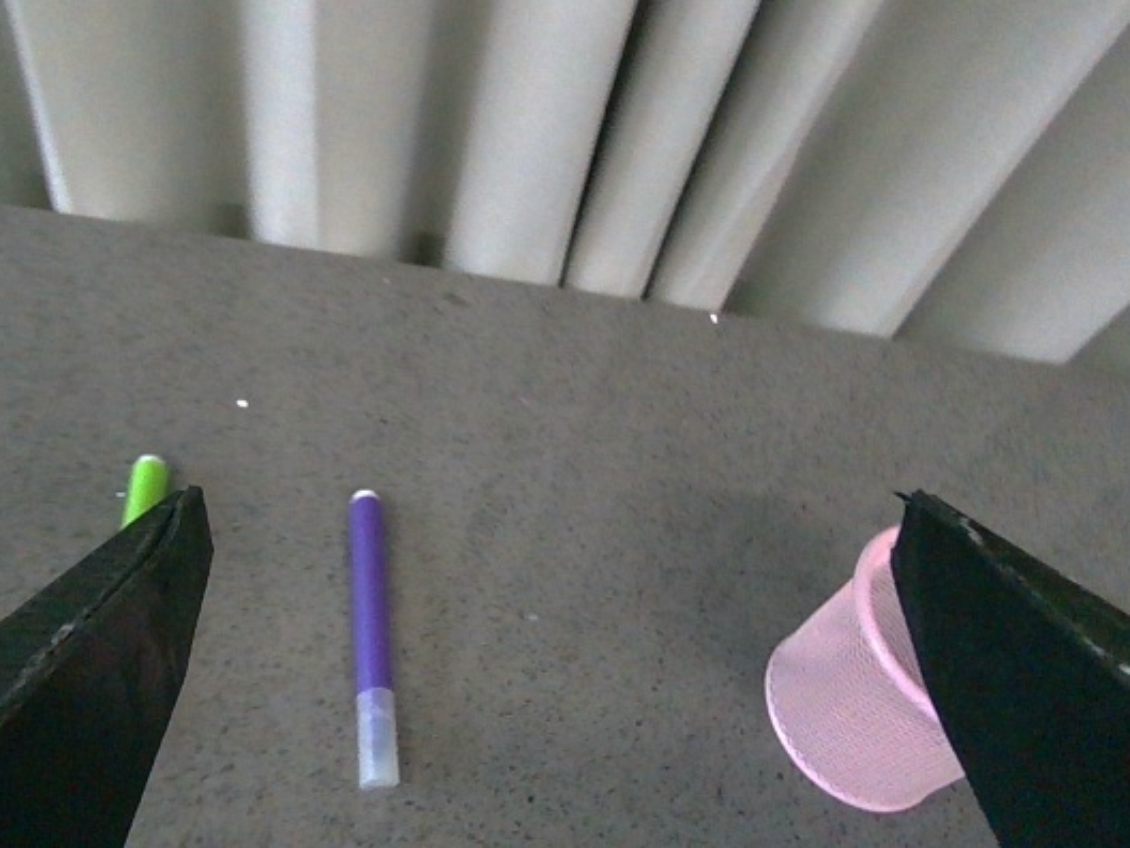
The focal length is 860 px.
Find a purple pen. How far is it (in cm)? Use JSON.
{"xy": [375, 714], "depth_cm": 34.4}
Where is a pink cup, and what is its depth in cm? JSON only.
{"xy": [822, 688], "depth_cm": 34.3}
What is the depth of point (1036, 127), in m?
0.453
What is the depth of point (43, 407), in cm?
43.3
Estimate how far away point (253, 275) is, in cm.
53.0
